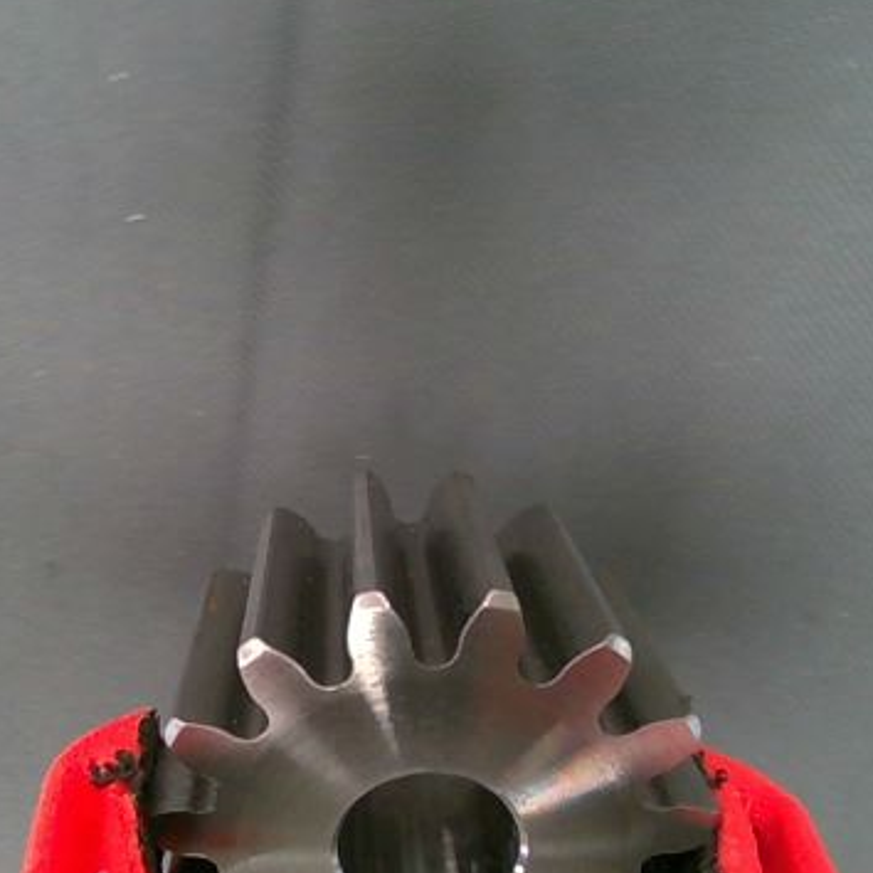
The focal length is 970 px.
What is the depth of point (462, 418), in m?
0.146
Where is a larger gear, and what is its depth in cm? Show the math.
Pixel: (427, 790)
Edge pixels: (213, 861), (629, 667)
Size in pixels = √((629 - 213)² + (861 - 667)²) = 459 px
Physical size ≈ 3.8 cm
Depth = focal length · physical size / size in pixels = 970 · 3.8 / 459 = 8.0 cm
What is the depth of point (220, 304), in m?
0.141
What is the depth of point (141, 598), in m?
0.163
